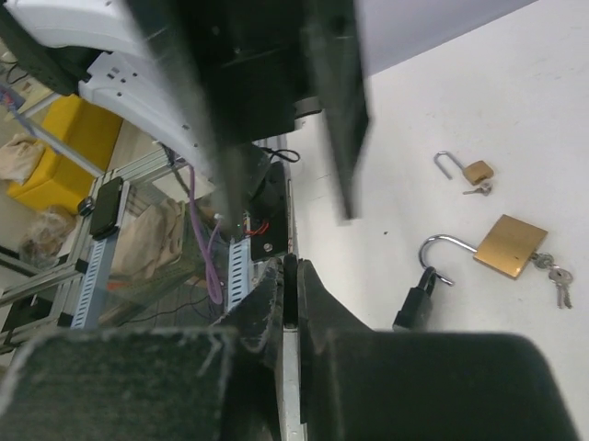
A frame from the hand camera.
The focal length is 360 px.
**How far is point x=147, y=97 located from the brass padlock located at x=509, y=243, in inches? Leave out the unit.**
18.6

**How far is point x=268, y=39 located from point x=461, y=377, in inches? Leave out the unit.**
7.0

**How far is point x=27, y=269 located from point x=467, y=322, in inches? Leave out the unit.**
104.4

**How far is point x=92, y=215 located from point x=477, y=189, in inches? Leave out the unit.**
32.9

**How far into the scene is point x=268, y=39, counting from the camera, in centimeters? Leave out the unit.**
17.4

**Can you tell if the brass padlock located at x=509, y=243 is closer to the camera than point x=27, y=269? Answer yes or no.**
yes

